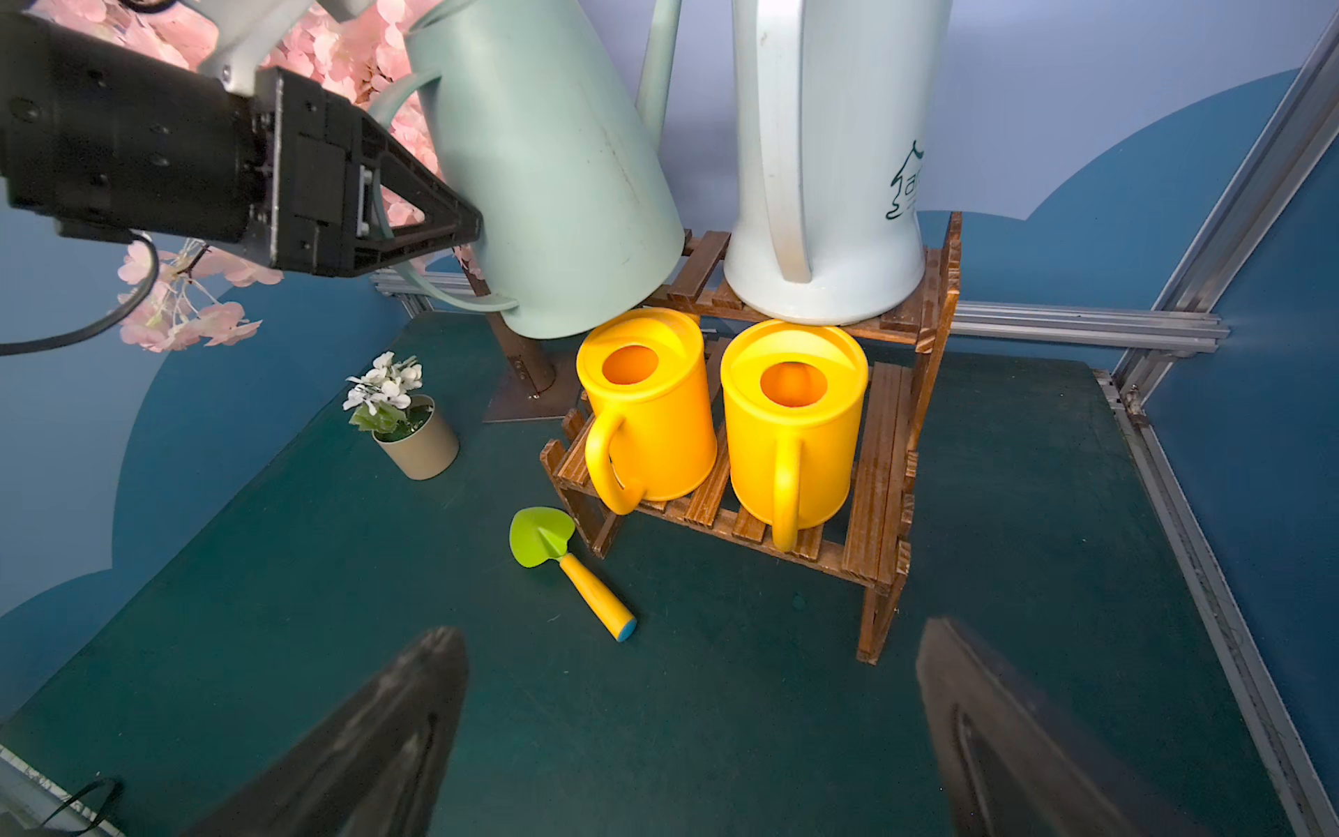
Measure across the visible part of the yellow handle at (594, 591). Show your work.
Real span ~ 10.5 cm
Opposite edges: (564, 557), (630, 633)
Span in the image = sqrt((630 - 564)**2 + (633 - 557)**2) = 101 px
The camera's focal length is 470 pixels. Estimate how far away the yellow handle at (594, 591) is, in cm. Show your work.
Depth = focal length * real span / span in the image = 470 * 10.5 / 101 = 48.9 cm
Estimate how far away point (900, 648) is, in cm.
43.2
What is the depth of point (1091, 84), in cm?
45.2
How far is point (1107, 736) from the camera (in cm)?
36.9
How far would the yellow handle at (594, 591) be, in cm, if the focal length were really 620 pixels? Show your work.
Depth = focal length * real span / span in the image = 620 * 10.5 / 101 = 64.5 cm
